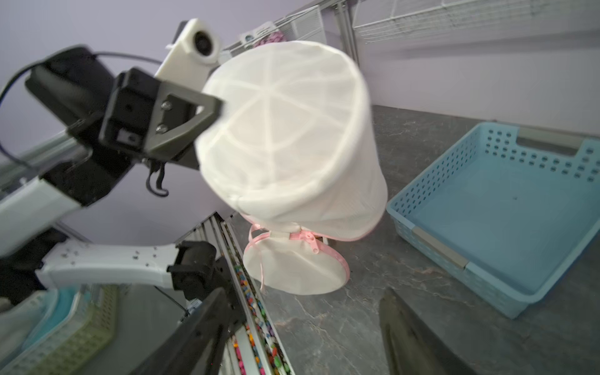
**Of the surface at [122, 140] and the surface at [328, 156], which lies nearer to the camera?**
the surface at [328, 156]

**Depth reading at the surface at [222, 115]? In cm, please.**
15.7 cm

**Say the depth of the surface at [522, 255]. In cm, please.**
32.6 cm

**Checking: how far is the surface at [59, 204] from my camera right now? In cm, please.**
24.2 cm

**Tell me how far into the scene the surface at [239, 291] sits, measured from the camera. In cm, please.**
48.3 cm

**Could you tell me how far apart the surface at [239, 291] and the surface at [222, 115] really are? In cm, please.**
43.8 cm

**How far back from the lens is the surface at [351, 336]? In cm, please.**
34.2 cm

